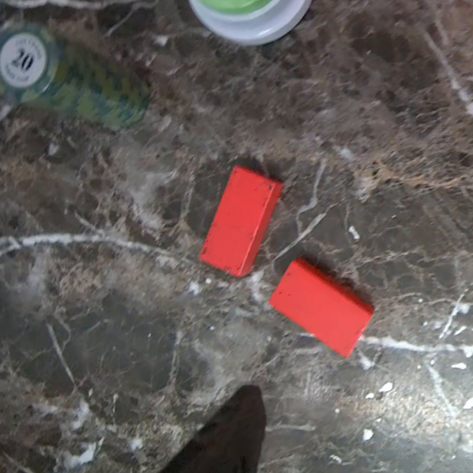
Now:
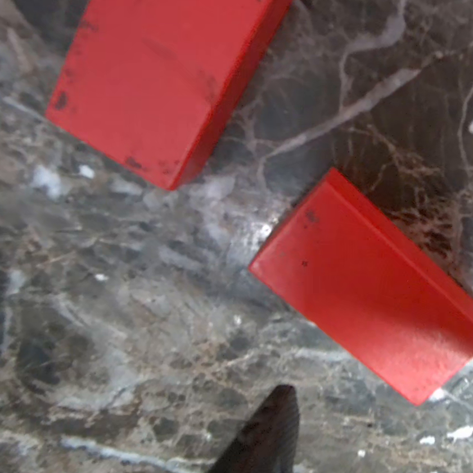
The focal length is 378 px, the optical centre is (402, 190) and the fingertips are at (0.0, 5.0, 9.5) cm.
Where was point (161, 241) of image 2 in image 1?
[236, 305]
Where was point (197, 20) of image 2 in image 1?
[245, 215]
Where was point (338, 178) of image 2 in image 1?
[303, 261]
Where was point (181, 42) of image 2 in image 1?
[241, 223]
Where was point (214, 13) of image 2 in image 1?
[250, 212]
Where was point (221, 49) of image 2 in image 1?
[254, 223]
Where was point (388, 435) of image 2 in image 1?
[348, 395]
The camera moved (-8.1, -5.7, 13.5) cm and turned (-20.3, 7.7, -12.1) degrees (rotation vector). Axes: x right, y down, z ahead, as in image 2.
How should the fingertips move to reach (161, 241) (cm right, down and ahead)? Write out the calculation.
Same point in image 1: (236, 305)
Lens distortion: small, but non-square pixels can throw off triangulation
Estimated depth ≈ 10.6 cm
Right of the camera = (x - centre x) · depth / focal length = (161 - 402) · 10.6 / 378 = -6.8 cm
Down from the camera = (y - centre y) · depth / focal length = (241 - 190) · 10.6 / 378 = 1.4 cm
Offset = (right, down, depth) - fingertips = (-6.8, 1.4, 10.6) - (0.0, 5.0, 9.5) = (-6.8, -3.6, 1.1) cm
Between the fingers? no
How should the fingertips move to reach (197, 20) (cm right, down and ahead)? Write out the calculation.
Same point in image 1: (245, 215)
Lens distortion: small
With the camera's turn undone = (245, 215) rotated by (20.3, -7.7, 12.1) degrees = (183, 31)
Disparity in x = 183 - 197 = -14 px
Pixels from centre = 183 - 402 = -219 px
Depth = (focal length · move right - pixels from centre · move ahead) / disparity = (378 · (-8.1) - (-219) · 13.5) / (-14) = (-3061.8 - (-2956.5)) / (-14) = -105.3 / (-14) = 7.5 cm
Right of the camera ≈ -4.1 cm
Down from the camera ≈ -3.2 cm
Offset = (right, down, depth) - fingertips = (-4.1, -3.2, 7.5) - (0.0, 5.0, 9.5) = (-4.1, -8.2, -2.0) cm
Between the fingers? no
